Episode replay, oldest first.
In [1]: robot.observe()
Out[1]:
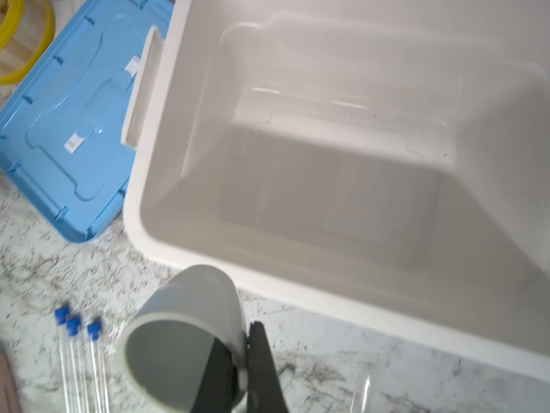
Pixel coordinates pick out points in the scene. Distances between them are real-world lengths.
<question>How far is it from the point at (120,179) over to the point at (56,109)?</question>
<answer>15.2 centimetres</answer>
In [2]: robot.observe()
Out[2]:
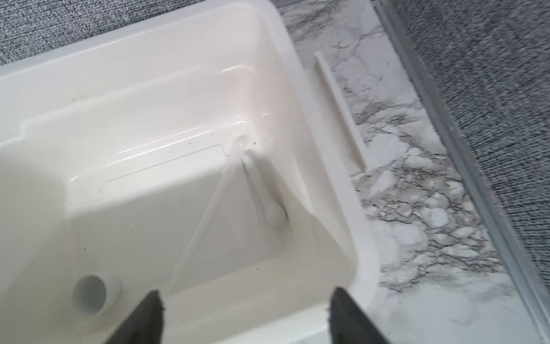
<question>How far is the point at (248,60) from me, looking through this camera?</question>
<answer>25.3 centimetres</answer>
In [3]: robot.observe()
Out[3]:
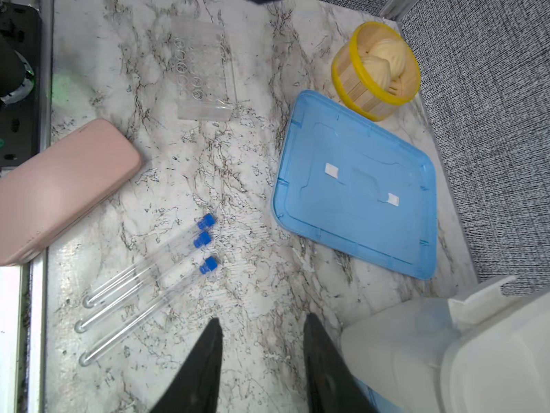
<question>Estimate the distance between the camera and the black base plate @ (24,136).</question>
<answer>23.5 centimetres</answer>
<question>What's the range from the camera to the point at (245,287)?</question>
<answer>31.1 centimetres</answer>
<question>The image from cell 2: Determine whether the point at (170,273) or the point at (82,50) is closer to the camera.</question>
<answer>the point at (82,50)</answer>
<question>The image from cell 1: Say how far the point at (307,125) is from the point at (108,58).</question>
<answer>31.0 centimetres</answer>
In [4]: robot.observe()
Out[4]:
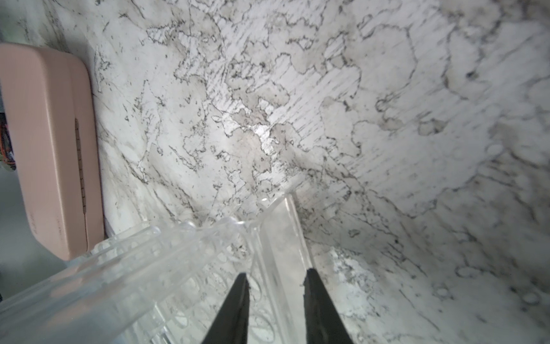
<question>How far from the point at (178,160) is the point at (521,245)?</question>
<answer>17.0 centimetres</answer>
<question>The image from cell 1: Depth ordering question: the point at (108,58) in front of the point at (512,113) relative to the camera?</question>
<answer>no</answer>
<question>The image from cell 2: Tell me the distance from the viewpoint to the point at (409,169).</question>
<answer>36.2 centimetres</answer>
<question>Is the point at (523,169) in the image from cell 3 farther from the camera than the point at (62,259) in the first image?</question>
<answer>yes</answer>
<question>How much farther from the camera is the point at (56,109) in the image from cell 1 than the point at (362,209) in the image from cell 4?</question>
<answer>23.6 centimetres</answer>
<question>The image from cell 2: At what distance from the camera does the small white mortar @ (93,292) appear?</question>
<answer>26.7 centimetres</answer>
